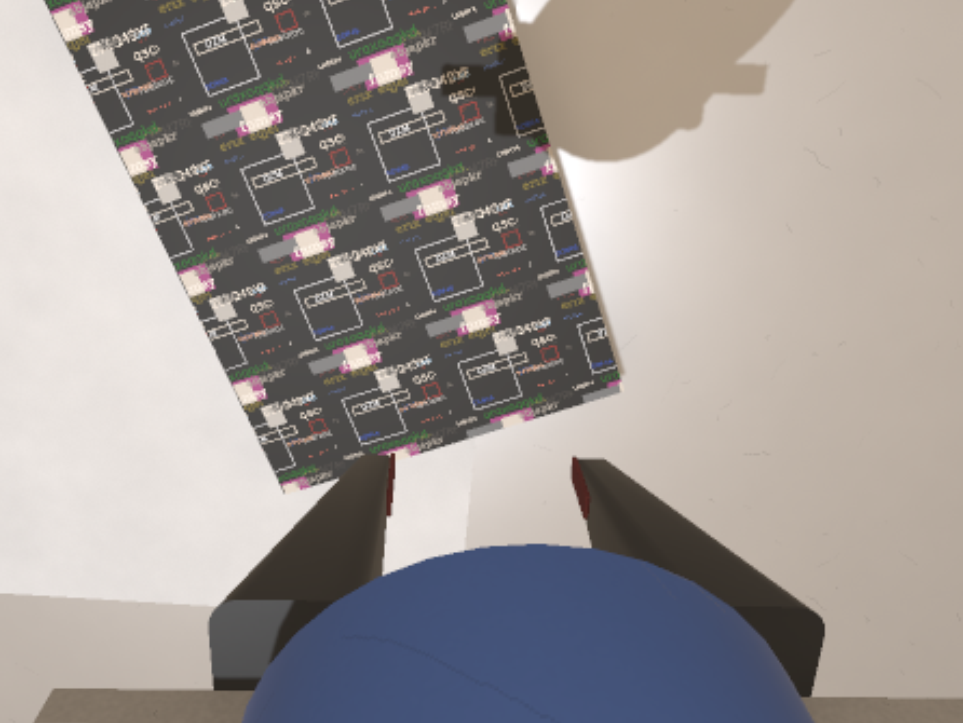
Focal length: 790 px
Aligning the TCP with the book requires a shift to the left.
Relative to my fingers, point <7, 404> is on my left.
Looking through the camera, the book is about 31.0 cm away.
Viewed through the wrist-mounted camera, the book is displaced vertically from the gripper's boresight by 3.4 cm up.
The along-axis distance from the fingertips to point <7, 404> works out to 20.0 cm.
